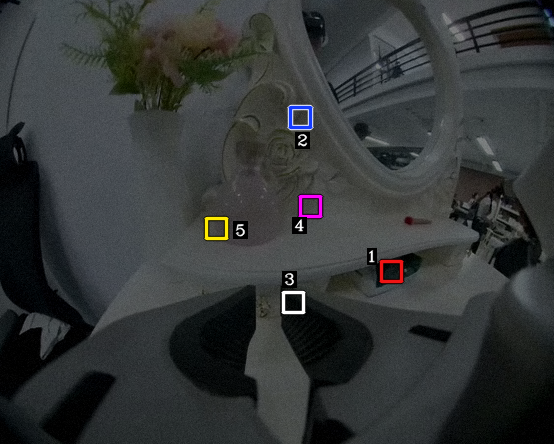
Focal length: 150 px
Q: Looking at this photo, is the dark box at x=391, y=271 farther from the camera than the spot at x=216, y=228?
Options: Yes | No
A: Yes
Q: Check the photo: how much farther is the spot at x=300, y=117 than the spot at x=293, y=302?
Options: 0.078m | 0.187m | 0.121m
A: 0.121m
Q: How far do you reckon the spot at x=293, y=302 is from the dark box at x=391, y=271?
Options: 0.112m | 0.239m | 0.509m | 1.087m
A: 0.239m
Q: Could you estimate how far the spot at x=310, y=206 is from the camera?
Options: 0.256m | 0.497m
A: 0.256m
